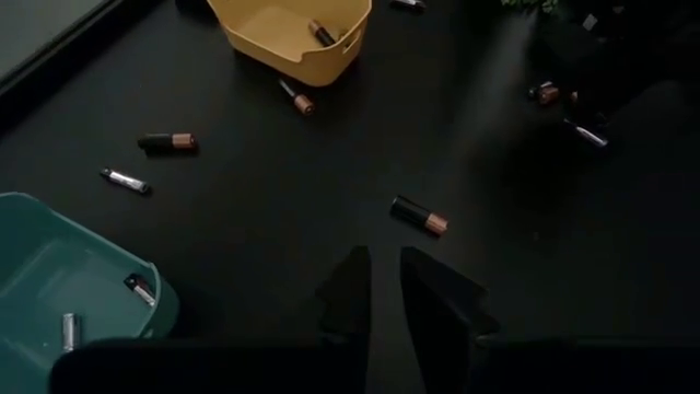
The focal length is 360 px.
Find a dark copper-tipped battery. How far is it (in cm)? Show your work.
Location: (407, 209)
Endpoints: (392, 203), (445, 229)
Size in pixels = sqrt((445 - 392)^2 + (229 - 203)^2) = 59 px
Real size: about 5.0 cm
Distance = focal length * real size / size in pixels = 360 * 5.0 / 59 = 30.5 cm
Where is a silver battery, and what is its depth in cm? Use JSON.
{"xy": [71, 326], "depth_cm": 25.7}
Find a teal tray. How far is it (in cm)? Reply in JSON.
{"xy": [63, 267], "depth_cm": 28.0}
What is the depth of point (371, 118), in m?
0.363
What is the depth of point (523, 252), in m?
0.304
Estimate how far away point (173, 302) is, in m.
0.252
